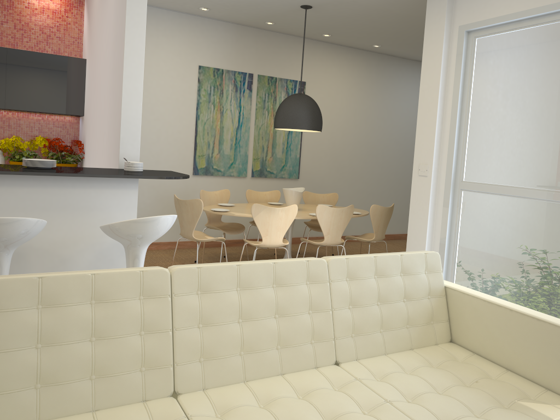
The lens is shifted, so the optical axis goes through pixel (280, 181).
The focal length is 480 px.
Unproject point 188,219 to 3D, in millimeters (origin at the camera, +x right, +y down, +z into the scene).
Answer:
(-947, 397, 5037)

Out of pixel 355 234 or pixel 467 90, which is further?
pixel 355 234

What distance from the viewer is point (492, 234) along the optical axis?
421 centimetres

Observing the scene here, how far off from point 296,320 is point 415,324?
0.74 meters

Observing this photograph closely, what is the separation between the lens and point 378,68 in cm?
816

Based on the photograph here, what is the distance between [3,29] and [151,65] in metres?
1.70

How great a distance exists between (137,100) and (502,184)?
3.12m

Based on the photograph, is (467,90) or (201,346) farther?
(467,90)

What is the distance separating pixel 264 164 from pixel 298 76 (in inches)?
57.1

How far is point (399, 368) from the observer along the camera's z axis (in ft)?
7.60

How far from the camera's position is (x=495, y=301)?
2.47 metres

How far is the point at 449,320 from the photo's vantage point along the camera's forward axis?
269 centimetres

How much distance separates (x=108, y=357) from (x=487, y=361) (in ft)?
5.98

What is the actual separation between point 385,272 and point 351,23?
469cm

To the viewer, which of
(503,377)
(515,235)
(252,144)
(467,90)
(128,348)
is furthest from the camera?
(252,144)

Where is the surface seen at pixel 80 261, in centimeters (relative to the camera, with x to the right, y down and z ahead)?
(-130, 52, 315)

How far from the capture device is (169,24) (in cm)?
639

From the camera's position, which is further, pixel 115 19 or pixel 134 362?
pixel 115 19

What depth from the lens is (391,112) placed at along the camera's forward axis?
8379 millimetres

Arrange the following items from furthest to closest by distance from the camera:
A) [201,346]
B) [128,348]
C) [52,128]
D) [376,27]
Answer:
[376,27] → [52,128] → [201,346] → [128,348]

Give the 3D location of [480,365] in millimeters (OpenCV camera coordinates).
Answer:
(998, 912, 2404)

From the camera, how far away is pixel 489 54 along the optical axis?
14.1 feet

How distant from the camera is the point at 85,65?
5606 millimetres
